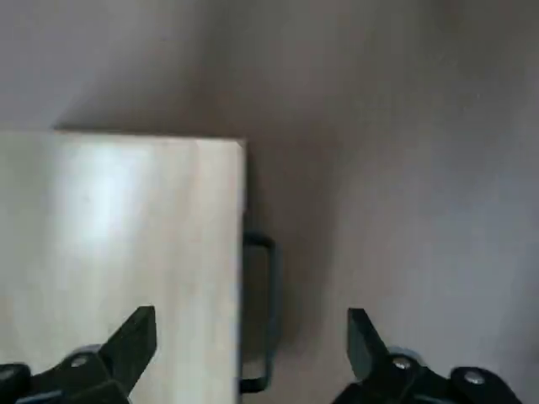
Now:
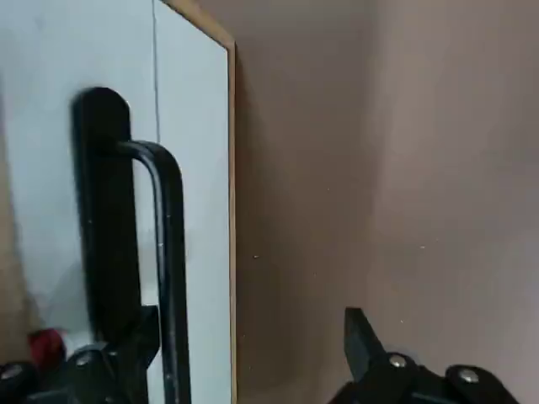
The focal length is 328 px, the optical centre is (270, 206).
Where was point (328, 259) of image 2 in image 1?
[303, 269]
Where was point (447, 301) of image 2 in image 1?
[365, 286]
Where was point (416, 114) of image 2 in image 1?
[351, 191]
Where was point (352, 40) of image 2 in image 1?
[319, 150]
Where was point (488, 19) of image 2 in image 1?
[383, 148]
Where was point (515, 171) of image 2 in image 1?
[395, 220]
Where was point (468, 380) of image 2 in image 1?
on the gripper
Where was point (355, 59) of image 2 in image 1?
[321, 160]
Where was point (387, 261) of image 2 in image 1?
[335, 268]
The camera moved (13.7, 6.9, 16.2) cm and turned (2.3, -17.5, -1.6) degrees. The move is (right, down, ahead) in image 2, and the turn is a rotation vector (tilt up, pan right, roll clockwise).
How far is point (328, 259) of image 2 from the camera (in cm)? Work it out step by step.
Same point in image 1: (303, 269)
Lens distortion: small
Without the rotation = (303, 269) rotated by (-2.3, 17.5, 1.6) degrees = (409, 291)
Disparity in x = 409 - 328 = 81 px
Pixels from centre = 409 - 270 = 139 px
Depth = (focal length * move right - pixels from centre * move ahead) / disparity = (328 * 13.7 - 139 * 16.2) / 81 = (4493.6 - 2251.8) / 81 = 2241.8 / 81 = 27.7 cm
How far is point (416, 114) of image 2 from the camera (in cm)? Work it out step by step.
Same point in image 1: (351, 191)
Lens distortion: small
Without the rotation = (351, 191) rotated by (-2.3, 17.5, 1.6) degrees = (470, 207)
Disparity in y = 207 - 114 = 93 px
Pixels from centre = 207 - 206 = 1 px
Depth = (focal length * move down - pixels from centre * move ahead) / disparity = (328 * 6.9 - 1 * 16.2) / 93 = (2263.2 - 16.2) / 93 = 2247 / 93 = 24.2 cm
